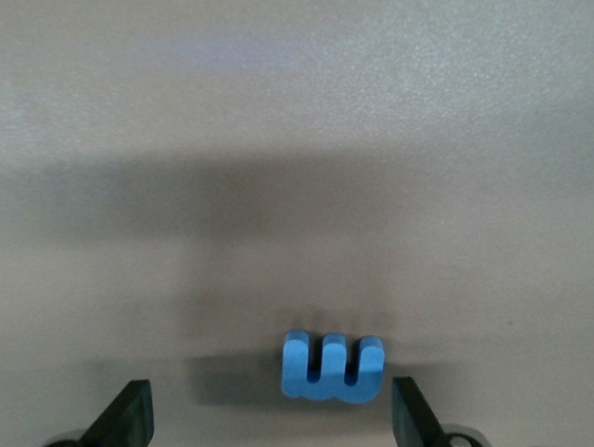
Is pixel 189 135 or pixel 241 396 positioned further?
pixel 241 396

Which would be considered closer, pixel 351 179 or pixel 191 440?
pixel 351 179

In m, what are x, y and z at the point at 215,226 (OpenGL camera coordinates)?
(-0.029, -0.001, -0.147)

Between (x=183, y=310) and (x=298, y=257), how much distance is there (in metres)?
0.049

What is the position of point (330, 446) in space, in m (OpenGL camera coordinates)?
(0.014, -0.090, -0.162)

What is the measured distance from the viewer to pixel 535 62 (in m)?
0.127

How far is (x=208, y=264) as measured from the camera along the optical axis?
150mm

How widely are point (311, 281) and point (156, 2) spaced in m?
0.106

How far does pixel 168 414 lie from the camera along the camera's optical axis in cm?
16.5

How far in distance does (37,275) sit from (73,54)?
83 mm

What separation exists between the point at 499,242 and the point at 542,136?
3.7 cm

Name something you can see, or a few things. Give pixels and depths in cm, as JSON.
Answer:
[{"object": "blue W-shaped letter", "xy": [332, 367], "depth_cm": 14.7}]

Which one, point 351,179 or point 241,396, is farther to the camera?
point 241,396

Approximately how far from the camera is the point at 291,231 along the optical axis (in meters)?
0.145

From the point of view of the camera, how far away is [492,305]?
145 mm

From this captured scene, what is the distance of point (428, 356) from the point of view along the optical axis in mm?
151

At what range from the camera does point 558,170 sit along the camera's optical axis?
13.3cm

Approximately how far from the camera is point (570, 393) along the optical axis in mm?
149
